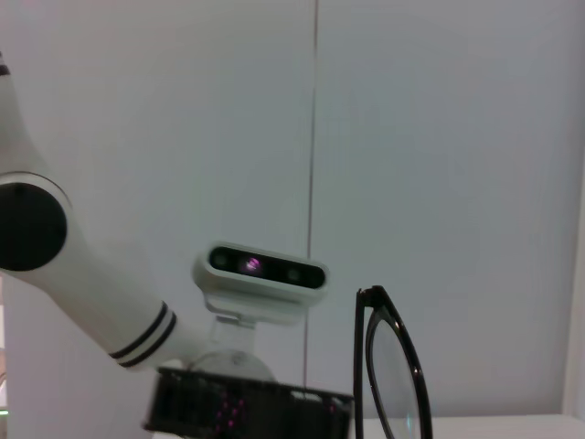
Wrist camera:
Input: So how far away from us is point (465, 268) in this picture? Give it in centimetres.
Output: 76.8 centimetres
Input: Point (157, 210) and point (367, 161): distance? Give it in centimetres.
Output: 28.1 centimetres
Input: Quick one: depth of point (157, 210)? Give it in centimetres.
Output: 71.2 centimetres
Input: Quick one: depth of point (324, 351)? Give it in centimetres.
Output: 76.9 centimetres
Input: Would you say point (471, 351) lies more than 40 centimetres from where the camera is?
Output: yes
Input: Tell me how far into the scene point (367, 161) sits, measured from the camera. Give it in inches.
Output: 28.7 inches
